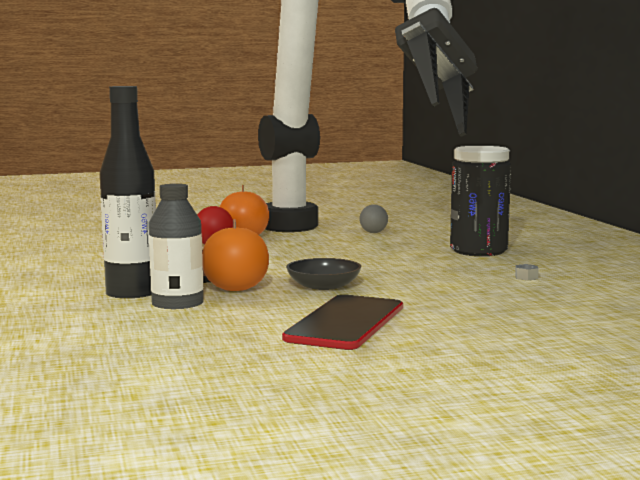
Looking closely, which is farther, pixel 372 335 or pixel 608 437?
pixel 372 335

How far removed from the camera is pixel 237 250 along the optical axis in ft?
3.426

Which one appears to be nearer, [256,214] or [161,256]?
[161,256]

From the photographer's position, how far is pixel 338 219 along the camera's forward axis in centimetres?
152.3

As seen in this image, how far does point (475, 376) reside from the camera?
0.798 metres

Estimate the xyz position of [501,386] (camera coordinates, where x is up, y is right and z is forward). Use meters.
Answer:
(-0.120, 0.148, 0.774)

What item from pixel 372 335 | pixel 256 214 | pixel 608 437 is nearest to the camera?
pixel 608 437

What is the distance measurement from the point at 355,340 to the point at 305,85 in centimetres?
60.5

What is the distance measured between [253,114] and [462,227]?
8.947 feet

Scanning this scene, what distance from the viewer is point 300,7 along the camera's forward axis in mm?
1330

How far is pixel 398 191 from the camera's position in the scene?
181.3 cm

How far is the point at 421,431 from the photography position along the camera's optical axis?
685mm

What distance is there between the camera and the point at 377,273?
1160 millimetres

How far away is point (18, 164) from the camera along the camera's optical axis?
3785 millimetres

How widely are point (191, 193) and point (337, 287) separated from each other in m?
0.781

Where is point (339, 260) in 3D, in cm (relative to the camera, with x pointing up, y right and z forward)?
(-2.4, 2.3, 113.2)

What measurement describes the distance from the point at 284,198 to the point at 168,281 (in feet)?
1.478
